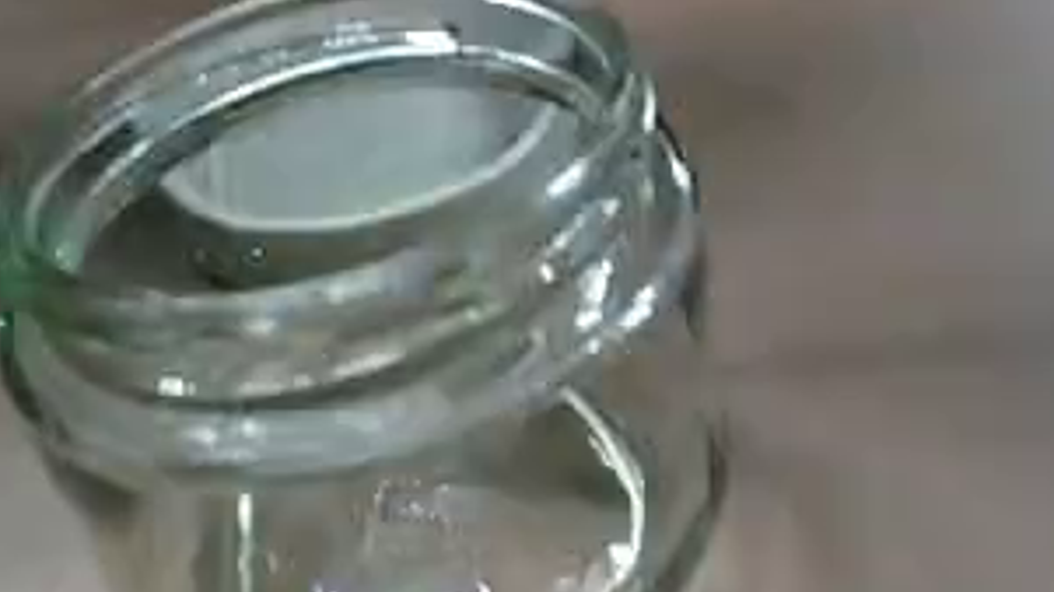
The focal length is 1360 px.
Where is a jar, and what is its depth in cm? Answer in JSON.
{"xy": [463, 544], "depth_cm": 16.5}
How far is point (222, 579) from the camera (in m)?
0.161
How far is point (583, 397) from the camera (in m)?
0.171
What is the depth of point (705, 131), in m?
0.270
